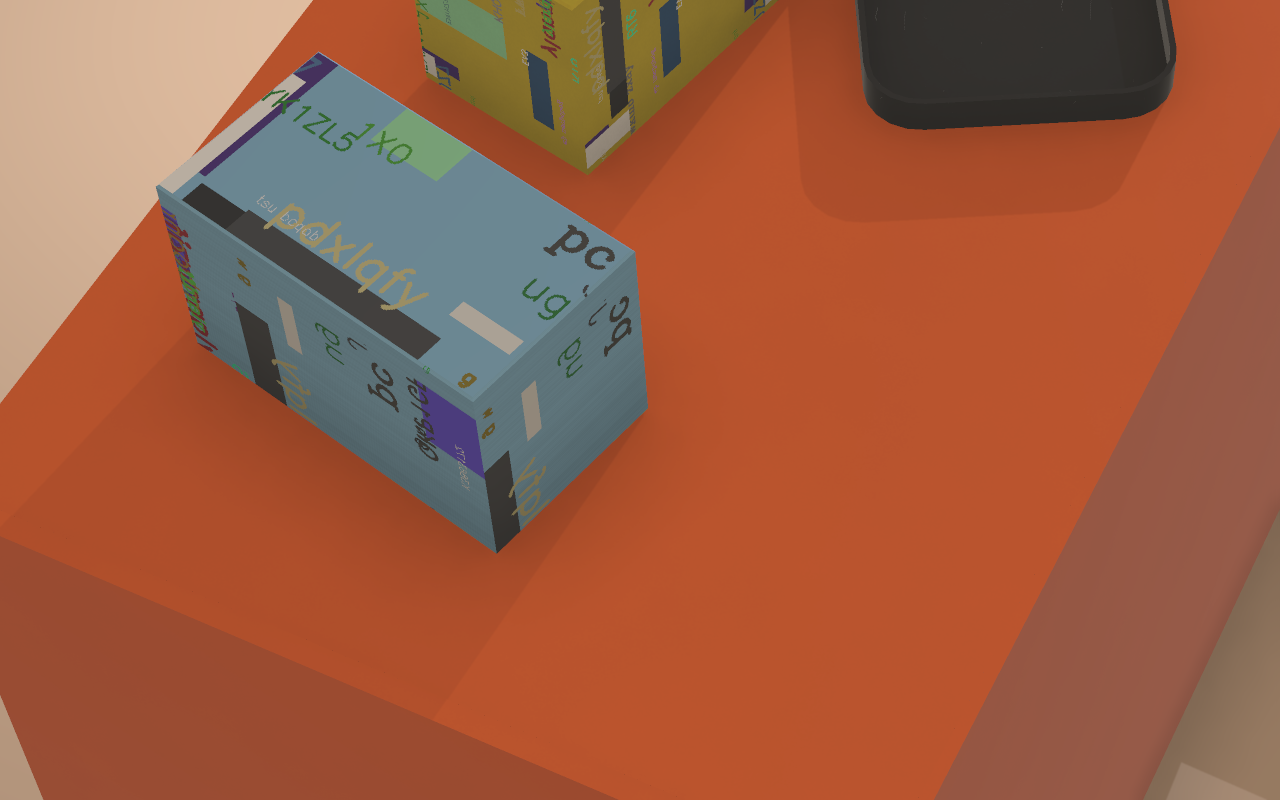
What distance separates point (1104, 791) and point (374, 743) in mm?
355

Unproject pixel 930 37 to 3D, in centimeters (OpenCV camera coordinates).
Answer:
(9.5, -11.9, 101.8)

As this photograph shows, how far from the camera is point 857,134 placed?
3.275ft

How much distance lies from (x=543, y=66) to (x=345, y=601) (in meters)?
0.18

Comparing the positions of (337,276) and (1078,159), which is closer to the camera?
(337,276)

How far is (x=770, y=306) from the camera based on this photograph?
95.8 centimetres

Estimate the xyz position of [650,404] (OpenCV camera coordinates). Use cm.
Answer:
(0.3, 0.1, 93.7)

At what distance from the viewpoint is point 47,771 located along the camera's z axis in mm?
1049

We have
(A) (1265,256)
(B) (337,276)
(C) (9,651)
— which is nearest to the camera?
(B) (337,276)

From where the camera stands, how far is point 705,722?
86.9 cm

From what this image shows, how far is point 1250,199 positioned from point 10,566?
404 millimetres

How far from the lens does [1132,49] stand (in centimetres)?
101.0

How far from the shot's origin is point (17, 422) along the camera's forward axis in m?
0.95

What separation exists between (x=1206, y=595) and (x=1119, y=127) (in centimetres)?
29.1

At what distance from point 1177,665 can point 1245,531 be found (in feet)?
0.26

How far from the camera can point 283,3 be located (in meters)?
1.56

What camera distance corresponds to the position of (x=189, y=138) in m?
1.51

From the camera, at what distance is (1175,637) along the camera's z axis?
118.3 cm

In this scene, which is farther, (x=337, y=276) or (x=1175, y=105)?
(x=1175, y=105)

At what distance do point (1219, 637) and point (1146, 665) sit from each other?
180 mm

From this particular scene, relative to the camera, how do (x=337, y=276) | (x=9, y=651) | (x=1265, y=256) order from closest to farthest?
(x=337, y=276), (x=9, y=651), (x=1265, y=256)

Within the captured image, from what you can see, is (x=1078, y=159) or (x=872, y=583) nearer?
(x=872, y=583)

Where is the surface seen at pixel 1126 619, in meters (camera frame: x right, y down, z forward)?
(0.166, 0.075, 1.055)
